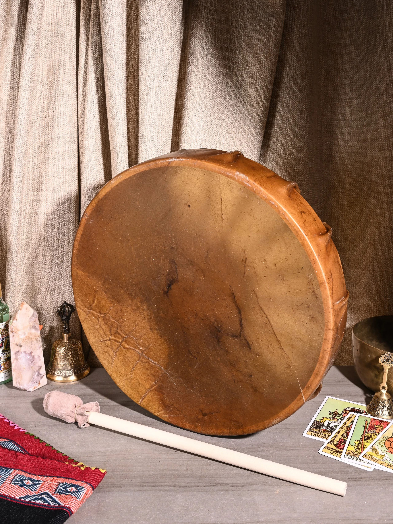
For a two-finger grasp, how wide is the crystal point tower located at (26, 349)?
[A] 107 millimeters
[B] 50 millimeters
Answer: B
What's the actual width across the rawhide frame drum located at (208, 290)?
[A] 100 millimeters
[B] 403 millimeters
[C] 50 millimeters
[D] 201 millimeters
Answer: B
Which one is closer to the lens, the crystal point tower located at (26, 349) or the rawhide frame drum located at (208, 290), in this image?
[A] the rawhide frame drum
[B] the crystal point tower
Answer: A
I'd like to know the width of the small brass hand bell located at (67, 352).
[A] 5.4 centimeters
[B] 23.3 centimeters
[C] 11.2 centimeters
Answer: A
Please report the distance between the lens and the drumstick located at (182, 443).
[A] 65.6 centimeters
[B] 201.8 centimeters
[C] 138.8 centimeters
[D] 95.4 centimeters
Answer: D
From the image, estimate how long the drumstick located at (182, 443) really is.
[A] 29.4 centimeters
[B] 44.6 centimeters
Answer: B
